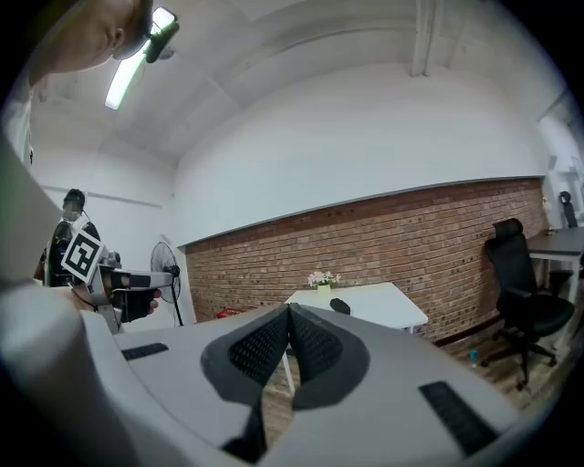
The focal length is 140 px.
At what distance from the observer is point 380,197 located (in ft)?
3.21

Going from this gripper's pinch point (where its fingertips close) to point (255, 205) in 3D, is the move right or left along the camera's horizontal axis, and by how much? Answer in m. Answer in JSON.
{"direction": "left", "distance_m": 0.326}

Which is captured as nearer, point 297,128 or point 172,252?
point 297,128

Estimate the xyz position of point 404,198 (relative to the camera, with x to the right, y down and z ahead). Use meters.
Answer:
(0.902, -0.295, 0.896)

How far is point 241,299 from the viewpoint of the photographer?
4.736 feet

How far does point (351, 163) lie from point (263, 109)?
1.34 m

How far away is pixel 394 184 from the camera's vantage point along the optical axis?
2.682 feet

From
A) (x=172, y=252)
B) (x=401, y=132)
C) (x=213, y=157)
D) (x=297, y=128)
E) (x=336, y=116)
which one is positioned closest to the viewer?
(x=401, y=132)

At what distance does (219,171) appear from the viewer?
1.52 meters

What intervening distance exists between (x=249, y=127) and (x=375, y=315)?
2103mm

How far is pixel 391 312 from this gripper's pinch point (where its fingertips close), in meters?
0.72

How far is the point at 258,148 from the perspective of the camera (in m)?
1.30

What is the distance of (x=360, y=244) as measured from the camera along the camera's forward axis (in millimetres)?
1023

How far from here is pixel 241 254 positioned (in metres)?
1.48

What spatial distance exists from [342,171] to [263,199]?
28.36 inches

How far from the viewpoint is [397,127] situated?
0.79 meters

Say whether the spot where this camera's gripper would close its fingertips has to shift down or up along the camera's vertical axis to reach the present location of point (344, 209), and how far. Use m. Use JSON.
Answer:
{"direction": "up", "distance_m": 0.269}

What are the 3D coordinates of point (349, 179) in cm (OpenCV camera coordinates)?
(43.3, -42.2, 94.8)

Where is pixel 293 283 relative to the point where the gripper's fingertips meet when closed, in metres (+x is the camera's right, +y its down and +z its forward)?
(0.026, 0.385, 1.114)

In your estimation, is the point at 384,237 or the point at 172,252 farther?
the point at 172,252

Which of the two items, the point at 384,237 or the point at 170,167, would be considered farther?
the point at 170,167

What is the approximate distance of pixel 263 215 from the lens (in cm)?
122.0

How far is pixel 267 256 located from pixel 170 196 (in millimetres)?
2240

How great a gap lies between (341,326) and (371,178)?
43.14 inches

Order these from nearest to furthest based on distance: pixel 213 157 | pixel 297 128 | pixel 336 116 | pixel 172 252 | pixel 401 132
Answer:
pixel 401 132, pixel 336 116, pixel 297 128, pixel 213 157, pixel 172 252

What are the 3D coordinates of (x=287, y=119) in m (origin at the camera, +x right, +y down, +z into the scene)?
(-0.035, -1.200, 1.185)

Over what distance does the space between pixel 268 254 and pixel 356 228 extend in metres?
0.84
